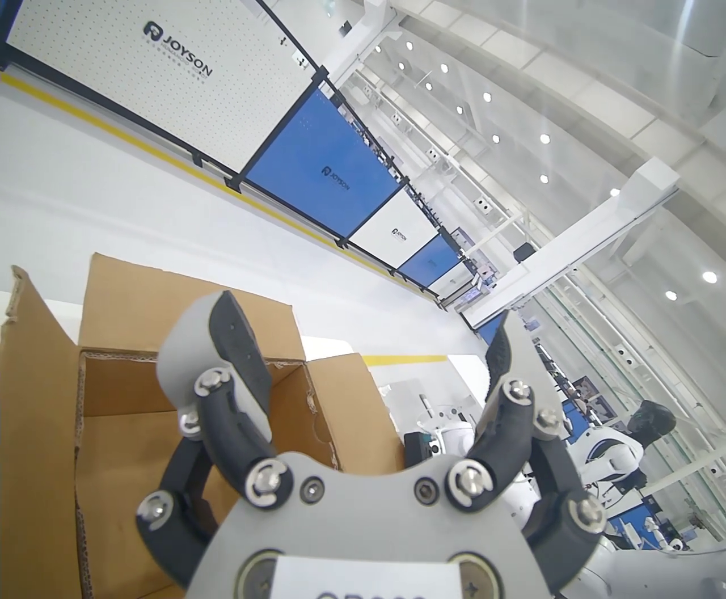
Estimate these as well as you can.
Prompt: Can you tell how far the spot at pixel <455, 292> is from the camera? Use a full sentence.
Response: Looking through the camera, the spot at pixel <455, 292> is about 22.3 ft away.

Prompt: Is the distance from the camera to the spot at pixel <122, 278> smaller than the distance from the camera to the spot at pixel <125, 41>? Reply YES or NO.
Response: YES

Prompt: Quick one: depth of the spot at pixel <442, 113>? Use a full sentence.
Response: The spot at pixel <442, 113> has a depth from the camera of 26.3 ft.

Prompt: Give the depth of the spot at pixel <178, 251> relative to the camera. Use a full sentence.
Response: The photo places the spot at pixel <178, 251> at a depth of 4.7 ft.

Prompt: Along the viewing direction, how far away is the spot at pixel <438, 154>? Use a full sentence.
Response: The estimated depth of the spot at pixel <438, 154> from the camera is 25.5 ft.

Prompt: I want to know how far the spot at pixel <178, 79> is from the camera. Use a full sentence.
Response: The depth of the spot at pixel <178, 79> is 5.2 ft.

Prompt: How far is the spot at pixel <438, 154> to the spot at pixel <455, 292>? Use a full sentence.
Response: The real-world distance between the spot at pixel <438, 154> and the spot at pixel <455, 292> is approximately 13.7 ft.

